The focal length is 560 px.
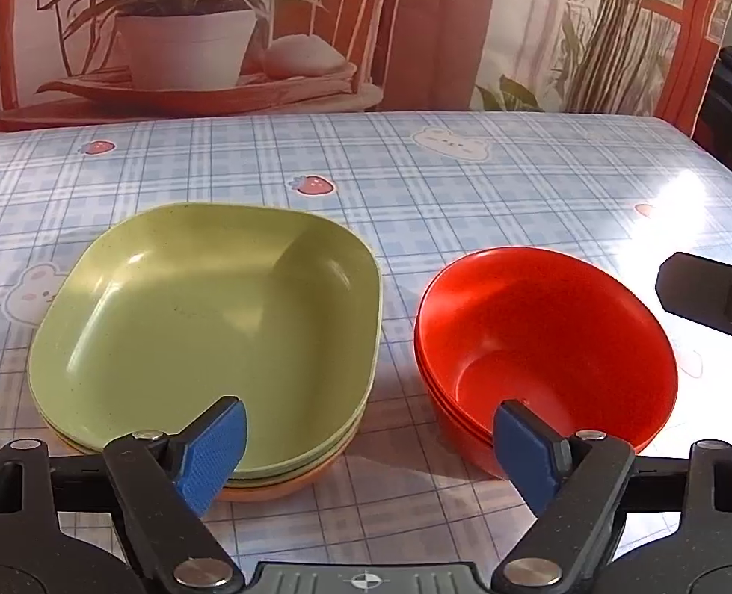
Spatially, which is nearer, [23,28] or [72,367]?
[72,367]

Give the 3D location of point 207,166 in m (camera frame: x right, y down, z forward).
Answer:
(-0.117, -0.095, 0.394)

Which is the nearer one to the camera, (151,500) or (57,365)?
(151,500)

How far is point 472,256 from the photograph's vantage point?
0.845 ft

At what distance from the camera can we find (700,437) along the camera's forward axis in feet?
0.855

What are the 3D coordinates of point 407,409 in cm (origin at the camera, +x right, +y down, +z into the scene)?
(2.0, 5.4, 26.2)

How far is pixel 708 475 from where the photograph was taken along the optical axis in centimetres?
7.8

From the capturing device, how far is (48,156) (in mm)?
389

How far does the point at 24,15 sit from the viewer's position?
42.6 centimetres

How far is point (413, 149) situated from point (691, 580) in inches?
16.55

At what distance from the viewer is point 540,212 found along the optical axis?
39.4cm

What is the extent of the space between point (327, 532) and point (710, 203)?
445 millimetres

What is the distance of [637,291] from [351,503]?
0.783ft

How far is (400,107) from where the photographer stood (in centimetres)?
64.0

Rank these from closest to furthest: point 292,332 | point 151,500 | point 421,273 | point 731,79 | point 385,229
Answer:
point 151,500, point 292,332, point 421,273, point 385,229, point 731,79

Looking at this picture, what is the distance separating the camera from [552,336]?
0.886ft

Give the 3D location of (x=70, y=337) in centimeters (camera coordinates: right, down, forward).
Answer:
(-13.3, 1.9, 22.7)

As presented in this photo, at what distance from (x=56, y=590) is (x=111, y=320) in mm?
220

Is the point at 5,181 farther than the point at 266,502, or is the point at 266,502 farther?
the point at 5,181

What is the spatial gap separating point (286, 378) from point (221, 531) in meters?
0.075

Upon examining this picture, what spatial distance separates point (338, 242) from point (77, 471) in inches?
7.71

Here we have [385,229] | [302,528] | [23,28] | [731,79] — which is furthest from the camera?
[731,79]

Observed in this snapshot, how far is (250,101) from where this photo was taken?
566 mm
